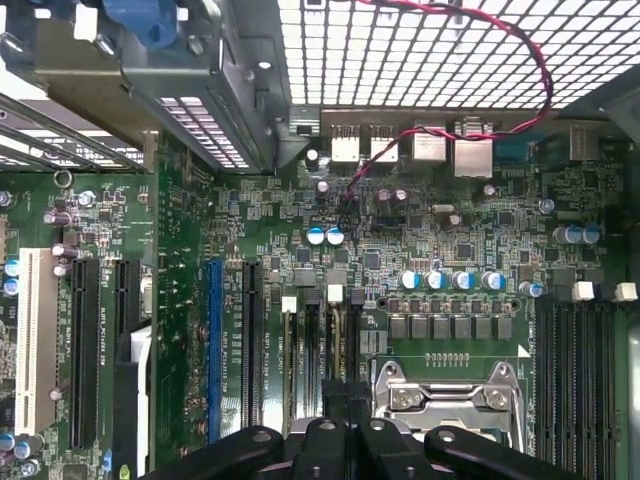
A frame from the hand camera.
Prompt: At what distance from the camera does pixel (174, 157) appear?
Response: Along the camera's viewing axis, pixel (174, 157) is 13.7 centimetres out.

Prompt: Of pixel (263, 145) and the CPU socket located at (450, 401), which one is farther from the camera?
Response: Measured from the camera, the farther of the CPU socket located at (450, 401) and pixel (263, 145) is the CPU socket located at (450, 401).

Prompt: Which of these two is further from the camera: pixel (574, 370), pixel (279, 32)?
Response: Comparing pixel (574, 370) with pixel (279, 32), the object at greater depth is pixel (574, 370).

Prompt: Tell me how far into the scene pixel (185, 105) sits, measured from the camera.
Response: Seen from the camera, pixel (185, 105) lies at a depth of 10.6 centimetres.

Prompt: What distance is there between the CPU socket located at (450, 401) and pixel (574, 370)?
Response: The Euclidean distance from the CPU socket located at (450, 401) to pixel (574, 370) measures 6.5 centimetres.

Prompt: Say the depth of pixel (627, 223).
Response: Measured from the camera, pixel (627, 223) is 19.2 centimetres away.

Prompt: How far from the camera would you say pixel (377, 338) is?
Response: Seen from the camera, pixel (377, 338) lies at a depth of 19.4 centimetres.

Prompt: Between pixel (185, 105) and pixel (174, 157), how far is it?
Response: As the crow flies, pixel (174, 157) to pixel (185, 105) is 3.5 centimetres.

